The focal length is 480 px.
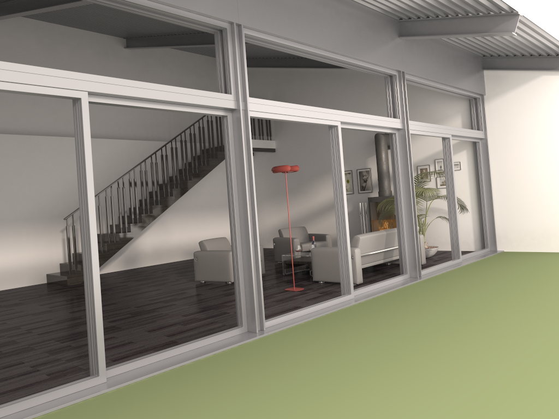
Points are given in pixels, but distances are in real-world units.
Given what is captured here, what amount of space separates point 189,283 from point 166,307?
6.45 ft

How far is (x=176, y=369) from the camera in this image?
3855 millimetres

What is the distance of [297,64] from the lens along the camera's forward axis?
1281cm

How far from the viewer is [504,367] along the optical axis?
3.37 m

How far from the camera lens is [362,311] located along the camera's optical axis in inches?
210

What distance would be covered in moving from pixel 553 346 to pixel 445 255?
5.85 metres

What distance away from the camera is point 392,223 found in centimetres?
1067

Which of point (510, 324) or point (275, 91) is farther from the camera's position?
point (275, 91)

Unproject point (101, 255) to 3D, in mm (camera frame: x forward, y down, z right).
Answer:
(9638, 1292, -3551)

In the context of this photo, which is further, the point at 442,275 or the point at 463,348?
the point at 442,275

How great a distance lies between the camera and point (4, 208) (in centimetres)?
932

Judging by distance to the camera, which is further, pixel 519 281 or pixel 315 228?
pixel 315 228

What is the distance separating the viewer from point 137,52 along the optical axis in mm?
12827

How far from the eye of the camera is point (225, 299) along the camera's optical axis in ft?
21.7

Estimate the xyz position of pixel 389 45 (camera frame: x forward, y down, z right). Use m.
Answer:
(6.92, -2.09, 1.57)

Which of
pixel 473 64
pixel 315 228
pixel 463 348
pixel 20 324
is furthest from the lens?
pixel 315 228

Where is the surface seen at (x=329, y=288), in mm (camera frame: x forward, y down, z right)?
(6872, 1387, 717)

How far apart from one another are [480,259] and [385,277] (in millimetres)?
2199

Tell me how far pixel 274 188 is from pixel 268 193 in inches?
11.0

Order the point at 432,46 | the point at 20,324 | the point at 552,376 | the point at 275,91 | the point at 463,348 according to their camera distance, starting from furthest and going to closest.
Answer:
the point at 275,91 > the point at 432,46 > the point at 20,324 > the point at 463,348 > the point at 552,376

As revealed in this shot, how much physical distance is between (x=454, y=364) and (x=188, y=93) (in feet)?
10.2

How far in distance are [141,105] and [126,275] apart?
6689 millimetres

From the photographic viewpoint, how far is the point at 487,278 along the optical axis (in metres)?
6.72
